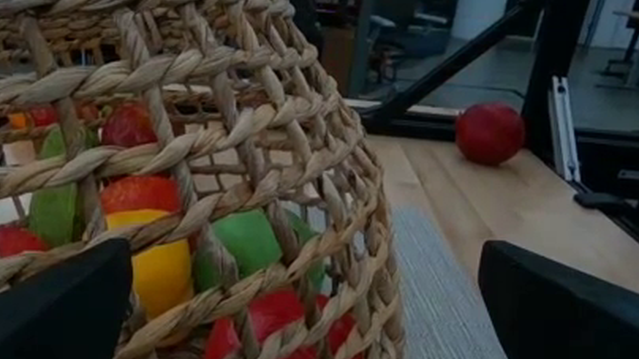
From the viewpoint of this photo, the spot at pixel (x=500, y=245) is 10.8 cm away.
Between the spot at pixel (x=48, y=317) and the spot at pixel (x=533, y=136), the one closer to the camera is the spot at pixel (x=48, y=317).
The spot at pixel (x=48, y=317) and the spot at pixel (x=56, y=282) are 1.0 cm apart.
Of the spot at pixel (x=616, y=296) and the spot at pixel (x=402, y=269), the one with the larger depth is the spot at pixel (x=402, y=269).
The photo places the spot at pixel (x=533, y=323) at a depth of 9.4 cm.
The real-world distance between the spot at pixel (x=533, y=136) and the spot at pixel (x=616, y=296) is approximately 72.2 cm.
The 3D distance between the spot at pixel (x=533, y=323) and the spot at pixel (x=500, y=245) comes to 1.8 cm.
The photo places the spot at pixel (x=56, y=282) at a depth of 7.7 cm.
